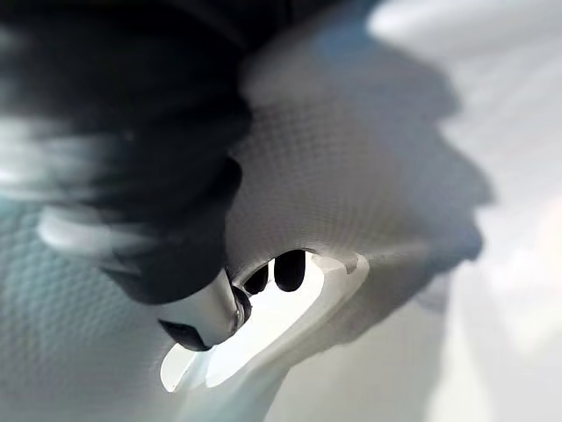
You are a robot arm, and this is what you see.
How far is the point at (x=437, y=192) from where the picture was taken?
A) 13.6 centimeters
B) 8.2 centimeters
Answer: B) 8.2 centimeters
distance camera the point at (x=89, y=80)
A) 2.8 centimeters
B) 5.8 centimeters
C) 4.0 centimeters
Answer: C) 4.0 centimeters
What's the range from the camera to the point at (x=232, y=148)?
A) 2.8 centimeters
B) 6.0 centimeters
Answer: B) 6.0 centimeters
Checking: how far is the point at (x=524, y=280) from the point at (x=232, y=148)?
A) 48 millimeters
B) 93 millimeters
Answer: B) 93 millimeters
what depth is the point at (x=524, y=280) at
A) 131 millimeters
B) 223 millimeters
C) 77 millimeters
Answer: C) 77 millimeters
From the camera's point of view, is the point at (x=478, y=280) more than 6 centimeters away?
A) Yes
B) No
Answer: A) Yes
